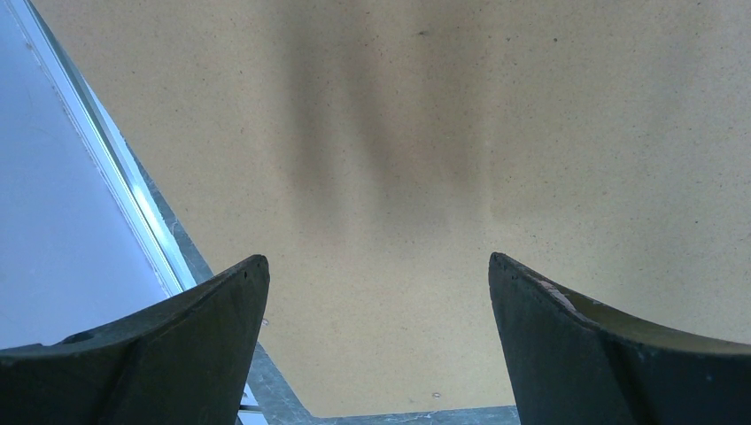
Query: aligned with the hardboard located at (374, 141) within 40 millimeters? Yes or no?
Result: yes
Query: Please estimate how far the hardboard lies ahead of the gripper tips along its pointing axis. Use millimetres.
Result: 47 millimeters
